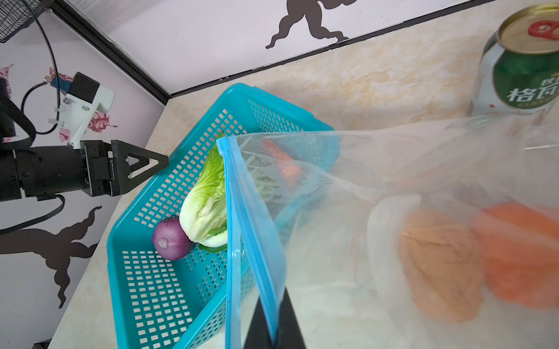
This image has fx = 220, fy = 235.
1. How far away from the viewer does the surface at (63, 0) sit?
about 54.4 centimeters
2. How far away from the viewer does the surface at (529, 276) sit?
about 19.7 centimeters
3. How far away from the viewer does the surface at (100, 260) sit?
about 54.1 centimeters
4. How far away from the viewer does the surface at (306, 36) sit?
about 50.2 centimeters
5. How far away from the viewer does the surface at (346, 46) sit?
about 44.9 centimeters
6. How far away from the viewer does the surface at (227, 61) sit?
about 60.8 centimeters
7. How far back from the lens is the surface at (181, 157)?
about 39.1 centimeters
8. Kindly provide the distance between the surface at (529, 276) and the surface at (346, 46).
about 42.0 centimeters
